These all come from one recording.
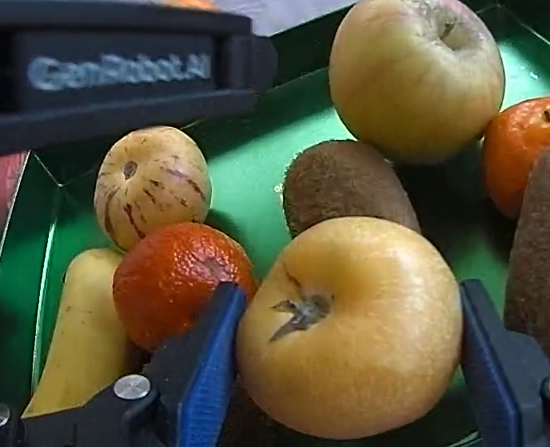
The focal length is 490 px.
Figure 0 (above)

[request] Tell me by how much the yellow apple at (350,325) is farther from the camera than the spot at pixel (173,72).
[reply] Roughly 0.025 meters
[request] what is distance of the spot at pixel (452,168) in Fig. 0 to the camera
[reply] Roughly 0.179 meters
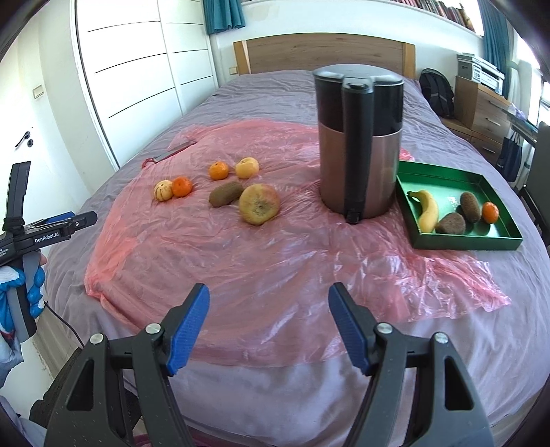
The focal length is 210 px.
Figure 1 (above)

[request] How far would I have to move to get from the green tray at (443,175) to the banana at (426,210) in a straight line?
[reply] Roughly 0.197 meters
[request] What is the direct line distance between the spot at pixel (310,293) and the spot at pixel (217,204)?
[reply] Roughly 0.243 meters
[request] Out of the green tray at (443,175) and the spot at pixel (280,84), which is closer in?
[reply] The green tray at (443,175)
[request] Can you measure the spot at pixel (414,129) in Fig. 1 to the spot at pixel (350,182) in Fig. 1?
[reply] Roughly 0.648 meters
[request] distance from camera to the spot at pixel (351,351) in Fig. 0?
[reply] Roughly 0.092 meters
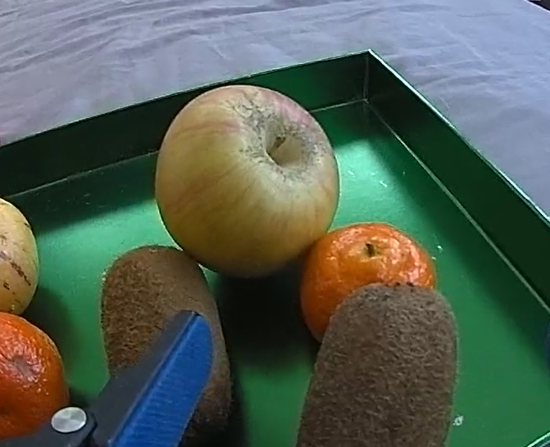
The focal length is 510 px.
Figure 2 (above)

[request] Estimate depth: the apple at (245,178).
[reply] Roughly 0.158 meters
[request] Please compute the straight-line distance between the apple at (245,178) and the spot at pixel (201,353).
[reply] Roughly 0.062 meters
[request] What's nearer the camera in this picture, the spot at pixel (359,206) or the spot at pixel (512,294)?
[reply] The spot at pixel (512,294)
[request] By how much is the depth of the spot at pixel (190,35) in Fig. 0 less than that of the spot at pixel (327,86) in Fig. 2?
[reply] 0.200 meters
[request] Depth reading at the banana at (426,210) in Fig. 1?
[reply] Roughly 0.277 meters
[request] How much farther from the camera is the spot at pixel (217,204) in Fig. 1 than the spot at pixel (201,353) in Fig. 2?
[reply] 0.275 meters
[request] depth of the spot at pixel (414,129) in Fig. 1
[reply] Roughly 0.580 meters
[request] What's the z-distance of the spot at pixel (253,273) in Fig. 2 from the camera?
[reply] Roughly 0.169 meters
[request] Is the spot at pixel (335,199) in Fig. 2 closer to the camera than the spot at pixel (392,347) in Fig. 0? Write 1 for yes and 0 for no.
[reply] 0
